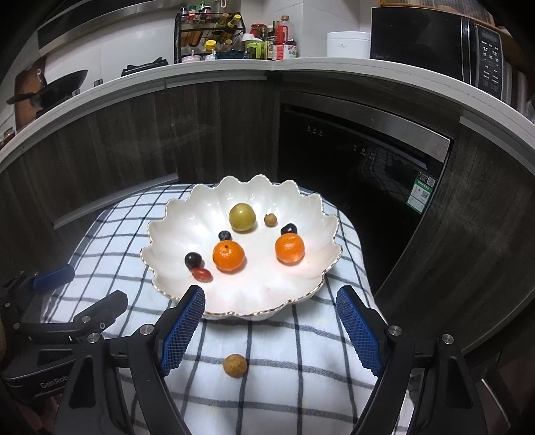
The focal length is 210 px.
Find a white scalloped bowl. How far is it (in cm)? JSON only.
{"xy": [262, 287], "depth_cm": 28.0}
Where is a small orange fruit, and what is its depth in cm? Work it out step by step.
Location: (227, 256)
Endpoints: (221, 241), (235, 269)
Span in pixels = sqrt((235 - 221)**2 + (269 - 241)**2) = 31 px
True span ~ 4.6 cm
Depth = focal length * true span / span in pixels = 210 * 4.6 / 31 = 31.2 cm
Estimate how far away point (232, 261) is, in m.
0.285
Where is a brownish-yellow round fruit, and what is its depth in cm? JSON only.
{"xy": [234, 364], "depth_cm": 18.4}
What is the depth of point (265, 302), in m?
0.252
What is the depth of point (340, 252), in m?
0.245
